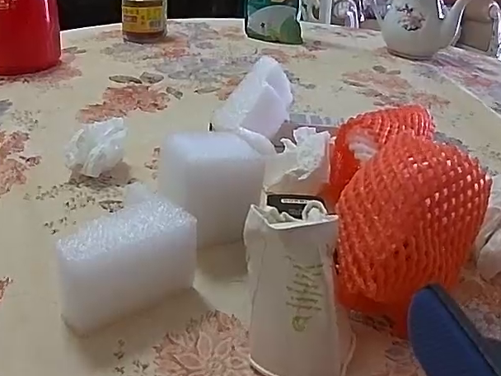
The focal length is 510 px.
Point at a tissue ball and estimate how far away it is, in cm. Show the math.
Position in the image: (100, 143)
Edge pixels: (65, 148), (123, 148)
Size in the image = 123 - 65 = 58 px
Actual size ≈ 5.4 cm
Distance from the camera = focal length × actual size / size in the image = 510 × 5.4 / 58 = 47.5 cm
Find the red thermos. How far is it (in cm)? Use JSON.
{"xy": [17, 3], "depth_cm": 71.4}
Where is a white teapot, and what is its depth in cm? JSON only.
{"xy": [417, 16], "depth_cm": 87.2}
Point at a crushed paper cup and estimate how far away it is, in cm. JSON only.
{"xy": [297, 296], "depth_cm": 22.7}
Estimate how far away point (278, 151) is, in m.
0.518
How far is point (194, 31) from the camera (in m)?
1.052
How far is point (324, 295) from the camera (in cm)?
22.3
